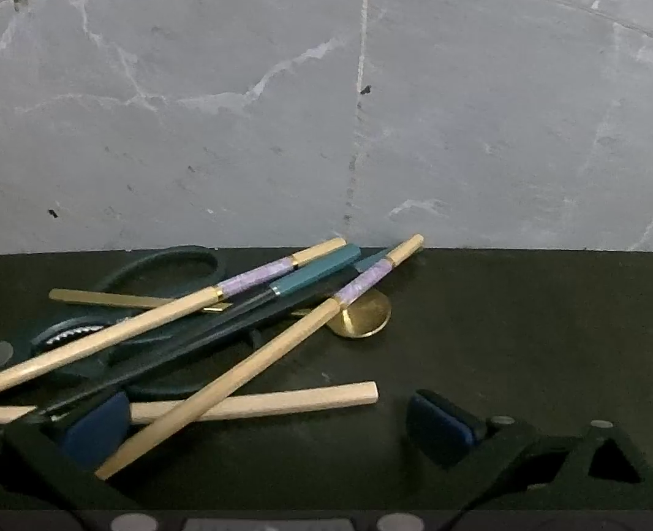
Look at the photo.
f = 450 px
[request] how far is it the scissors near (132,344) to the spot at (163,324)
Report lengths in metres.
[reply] 0.016 m.
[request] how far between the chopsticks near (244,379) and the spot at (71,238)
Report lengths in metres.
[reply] 0.134 m.
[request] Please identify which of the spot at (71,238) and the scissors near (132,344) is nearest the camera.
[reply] The scissors near (132,344).
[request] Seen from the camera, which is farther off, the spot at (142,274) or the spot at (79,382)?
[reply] The spot at (142,274).
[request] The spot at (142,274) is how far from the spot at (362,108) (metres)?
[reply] 0.129 m.
